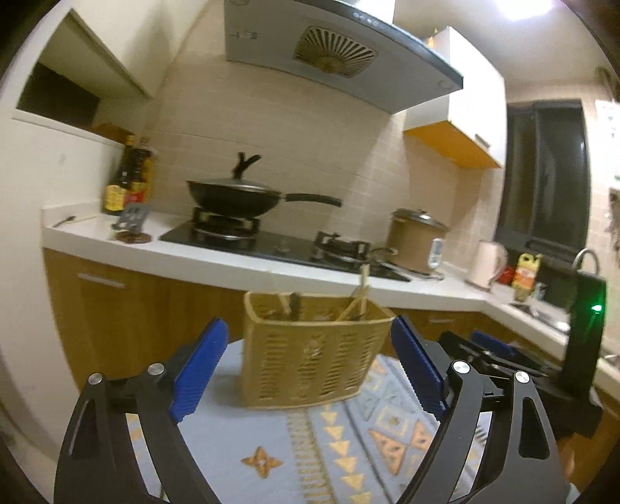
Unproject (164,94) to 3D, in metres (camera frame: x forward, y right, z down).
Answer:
(0.730, -0.648, -0.725)

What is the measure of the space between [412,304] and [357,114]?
920mm

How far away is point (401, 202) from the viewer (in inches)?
47.14

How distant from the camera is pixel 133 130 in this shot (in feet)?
2.358

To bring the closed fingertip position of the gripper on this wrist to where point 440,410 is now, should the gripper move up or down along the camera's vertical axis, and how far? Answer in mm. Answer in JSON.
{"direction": "down", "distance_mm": 18}

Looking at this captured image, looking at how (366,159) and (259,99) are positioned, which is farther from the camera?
(366,159)

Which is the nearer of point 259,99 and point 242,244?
point 242,244

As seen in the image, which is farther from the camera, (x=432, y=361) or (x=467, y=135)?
(x=467, y=135)

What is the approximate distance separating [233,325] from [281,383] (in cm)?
27.4

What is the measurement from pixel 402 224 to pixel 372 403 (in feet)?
2.508

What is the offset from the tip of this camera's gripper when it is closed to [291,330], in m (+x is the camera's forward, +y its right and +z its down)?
(0.105, -0.018, 0.040)

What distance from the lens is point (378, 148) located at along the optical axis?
1084mm

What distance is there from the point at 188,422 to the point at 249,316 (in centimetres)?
16.1

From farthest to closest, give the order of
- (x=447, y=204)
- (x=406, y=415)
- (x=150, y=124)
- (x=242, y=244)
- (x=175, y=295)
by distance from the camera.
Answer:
(x=447, y=204)
(x=150, y=124)
(x=242, y=244)
(x=175, y=295)
(x=406, y=415)

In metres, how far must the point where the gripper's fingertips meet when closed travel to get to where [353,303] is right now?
0.198

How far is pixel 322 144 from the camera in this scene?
1.008 metres

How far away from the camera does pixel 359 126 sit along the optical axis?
40.48 inches

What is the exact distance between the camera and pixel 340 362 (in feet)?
0.919

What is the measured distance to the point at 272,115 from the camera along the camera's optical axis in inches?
35.81

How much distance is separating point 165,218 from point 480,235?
5.407ft

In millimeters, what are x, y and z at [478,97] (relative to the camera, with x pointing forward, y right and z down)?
(799, 885, -833)

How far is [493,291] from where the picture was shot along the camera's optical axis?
37.77 inches

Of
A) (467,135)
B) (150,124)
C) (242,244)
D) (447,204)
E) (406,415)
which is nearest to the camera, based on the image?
(406,415)

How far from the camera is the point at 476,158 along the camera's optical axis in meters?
1.020

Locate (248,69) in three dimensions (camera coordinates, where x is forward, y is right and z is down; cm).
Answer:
(81.1, -27.8, -85.3)

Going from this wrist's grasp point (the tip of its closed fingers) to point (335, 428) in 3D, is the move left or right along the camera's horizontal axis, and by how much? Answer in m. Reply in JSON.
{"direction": "right", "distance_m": 0.034}

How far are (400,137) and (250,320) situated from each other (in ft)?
4.096
